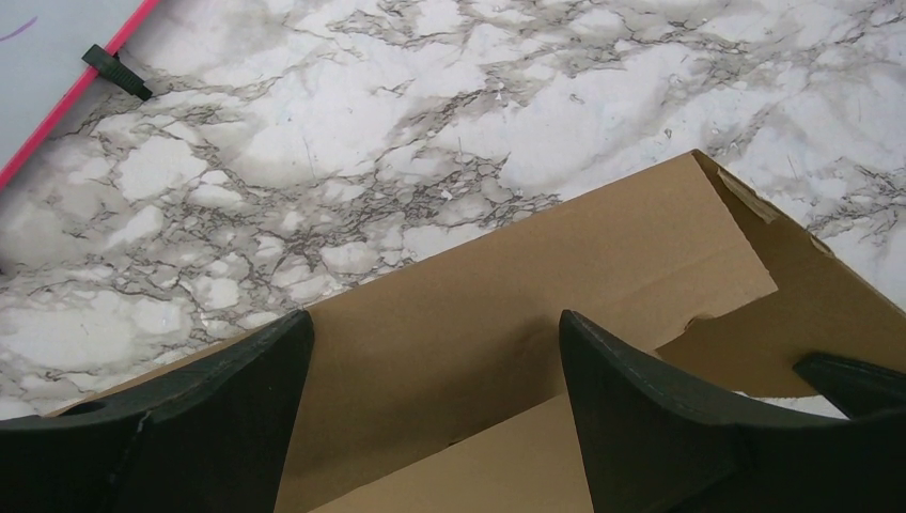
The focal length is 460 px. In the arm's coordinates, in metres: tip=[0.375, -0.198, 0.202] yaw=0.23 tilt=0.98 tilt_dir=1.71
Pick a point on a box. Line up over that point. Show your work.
Box: pixel (432, 432)
Where the gripper would land: (432, 320)
Error right in the picture ~ -0.001 m
Error up in the picture ~ -0.036 m
Picture right, in the arm's axes = (cos(yaw), sin(yaw)) = (cos(0.23), sin(0.23)) = (0.974, 0.228)
Picture up, in the arm's axes = (-sin(yaw), cos(yaw)) = (-0.228, 0.974)
Move = error right * picture right + error up * picture up = -0.001 * (0.974, 0.228) + (-0.036) * (-0.228, 0.974) = (0.007, -0.035) m
Target = tip + move = (0.375, -0.198) + (0.007, -0.035) = (0.382, -0.233) m
Length of the move = sqrt(0.007**2 + (-0.035)**2) = 0.036 m
Lined up already (within 0.02 m)? 0.036 >= 0.02, so no
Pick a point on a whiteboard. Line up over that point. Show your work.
Whiteboard: pixel (51, 29)
Where the gripper would land: (432, 320)
Error right in the picture ~ -0.218 m
Error up in the picture ~ 0.170 m
Picture right, in the arm's axes = (cos(yaw), sin(yaw)) = (cos(0.23), sin(0.23)) = (0.974, 0.228)
Picture up, in the arm's axes = (-sin(yaw), cos(yaw)) = (-0.228, 0.974)
Move = error right * picture right + error up * picture up = -0.218 * (0.974, 0.228) + 0.170 * (-0.228, 0.974) = (-0.251, 0.116) m
Target = tip + move = (0.375, -0.198) + (-0.251, 0.116) = (0.124, -0.082) m
Length of the move = sqrt((-0.251)**2 + 0.116**2) = 0.277 m
Lined up already (within 0.02 m)? 0.277 >= 0.02, so no
